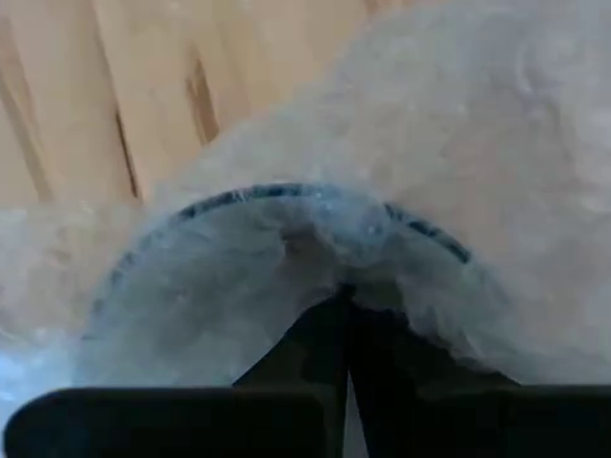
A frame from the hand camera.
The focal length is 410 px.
The image puts the surface at (x=217, y=160) at a depth of 6.7 inches.
The depth at the surface at (x=372, y=172) is 6.0 inches.
Relative to the surface at (x=497, y=173), the surface at (x=12, y=98) is further back by 1.5 inches.
The range from the camera to the surface at (x=406, y=127) is 6.0 inches.
